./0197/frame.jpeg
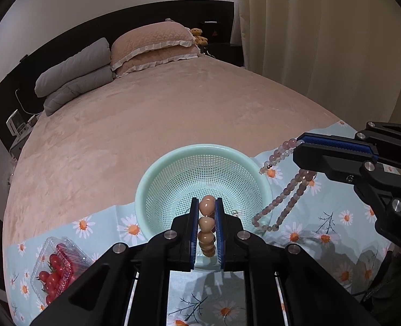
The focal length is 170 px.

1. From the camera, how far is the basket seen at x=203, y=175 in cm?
34.0cm
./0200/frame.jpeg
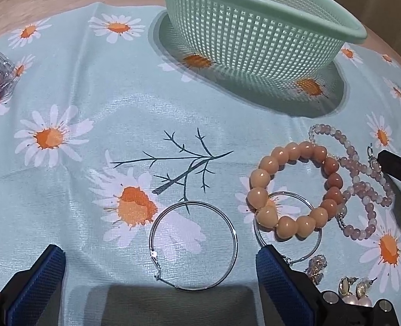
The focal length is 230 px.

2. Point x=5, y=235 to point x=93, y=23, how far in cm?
22.0cm
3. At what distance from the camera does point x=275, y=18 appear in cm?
11.3cm
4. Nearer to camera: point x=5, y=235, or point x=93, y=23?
point x=5, y=235
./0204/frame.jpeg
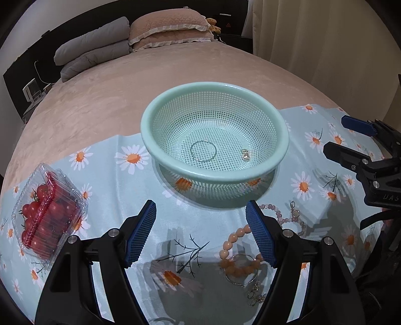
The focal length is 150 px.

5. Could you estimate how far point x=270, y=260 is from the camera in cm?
6.4cm
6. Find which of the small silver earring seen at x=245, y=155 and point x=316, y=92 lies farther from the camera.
point x=316, y=92
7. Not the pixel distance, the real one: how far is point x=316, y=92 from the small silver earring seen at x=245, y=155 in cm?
59.6cm
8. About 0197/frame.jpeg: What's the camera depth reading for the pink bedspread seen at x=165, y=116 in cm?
52.6cm
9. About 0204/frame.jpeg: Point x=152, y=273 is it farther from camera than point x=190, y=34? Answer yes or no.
no
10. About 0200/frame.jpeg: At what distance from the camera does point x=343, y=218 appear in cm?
12.6cm
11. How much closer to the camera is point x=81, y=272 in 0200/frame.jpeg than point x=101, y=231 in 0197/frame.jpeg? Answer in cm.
18.0cm
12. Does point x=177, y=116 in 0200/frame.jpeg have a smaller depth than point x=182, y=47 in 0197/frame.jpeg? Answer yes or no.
yes
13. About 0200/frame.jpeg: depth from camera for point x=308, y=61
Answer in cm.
15.6cm
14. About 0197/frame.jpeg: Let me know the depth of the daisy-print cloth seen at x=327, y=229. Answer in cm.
24.1cm
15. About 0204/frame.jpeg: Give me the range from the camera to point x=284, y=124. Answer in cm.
20.0cm
